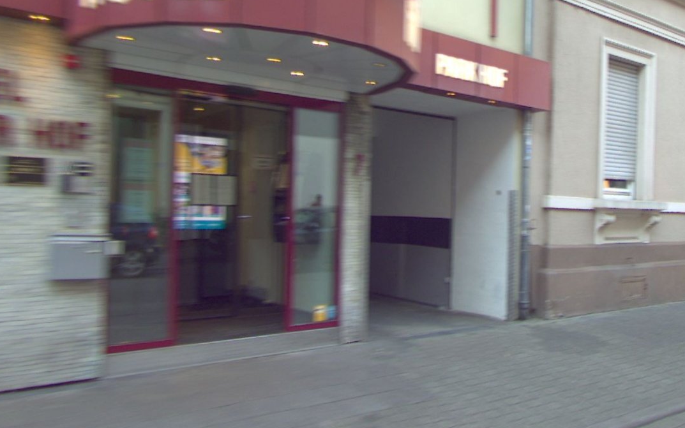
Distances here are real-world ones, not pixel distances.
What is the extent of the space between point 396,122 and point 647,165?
3.82 metres

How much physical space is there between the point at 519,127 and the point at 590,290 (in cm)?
231

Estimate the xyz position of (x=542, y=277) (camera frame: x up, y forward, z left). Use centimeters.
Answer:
(-77, 770, -250)

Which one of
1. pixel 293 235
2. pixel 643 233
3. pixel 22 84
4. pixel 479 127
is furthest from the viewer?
pixel 643 233

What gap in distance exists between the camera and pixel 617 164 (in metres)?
8.77

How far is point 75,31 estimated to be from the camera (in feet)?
15.6

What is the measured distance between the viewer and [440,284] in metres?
8.68

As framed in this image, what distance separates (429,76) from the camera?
6.42 meters

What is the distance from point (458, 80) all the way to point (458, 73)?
76mm

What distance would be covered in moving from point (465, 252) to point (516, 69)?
242 cm

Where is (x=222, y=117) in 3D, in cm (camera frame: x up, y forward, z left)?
(125, 877, 157)

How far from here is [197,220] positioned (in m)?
8.05

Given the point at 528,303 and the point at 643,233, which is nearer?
the point at 528,303

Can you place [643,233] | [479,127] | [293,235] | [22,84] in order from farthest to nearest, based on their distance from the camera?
1. [643,233]
2. [479,127]
3. [293,235]
4. [22,84]

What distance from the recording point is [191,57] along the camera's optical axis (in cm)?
532

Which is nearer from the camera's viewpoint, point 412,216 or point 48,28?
point 48,28

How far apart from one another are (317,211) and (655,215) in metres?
5.49

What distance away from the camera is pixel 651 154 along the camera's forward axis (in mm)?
8995

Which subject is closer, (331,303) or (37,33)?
(37,33)

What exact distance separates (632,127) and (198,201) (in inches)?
248

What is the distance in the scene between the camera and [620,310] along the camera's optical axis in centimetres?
798

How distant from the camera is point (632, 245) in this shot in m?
8.68

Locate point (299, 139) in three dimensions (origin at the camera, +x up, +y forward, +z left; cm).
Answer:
(66, 596, 38)
